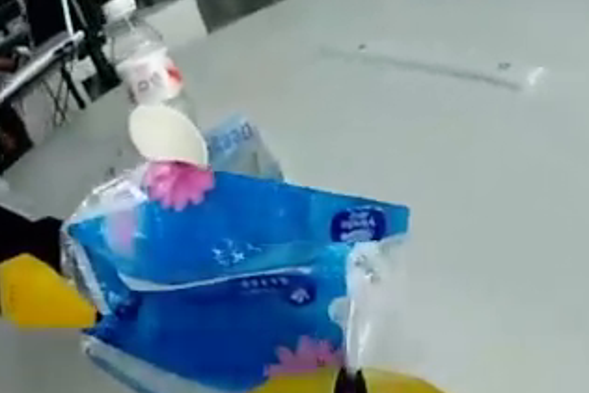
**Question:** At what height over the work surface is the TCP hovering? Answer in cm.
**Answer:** 5.3 centimetres

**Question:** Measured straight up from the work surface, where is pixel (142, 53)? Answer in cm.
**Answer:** 11.7 centimetres

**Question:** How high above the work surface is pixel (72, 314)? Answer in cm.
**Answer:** 8.5 centimetres

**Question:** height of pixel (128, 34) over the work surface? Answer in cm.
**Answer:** 13.9 centimetres

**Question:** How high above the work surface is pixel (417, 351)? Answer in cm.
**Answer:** 0.0 centimetres

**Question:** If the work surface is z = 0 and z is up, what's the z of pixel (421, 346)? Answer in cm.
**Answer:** 0.0 centimetres

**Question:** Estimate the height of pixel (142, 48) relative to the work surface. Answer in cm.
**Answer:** 12.1 centimetres

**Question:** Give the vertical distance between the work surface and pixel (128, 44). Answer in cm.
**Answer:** 13.1 centimetres

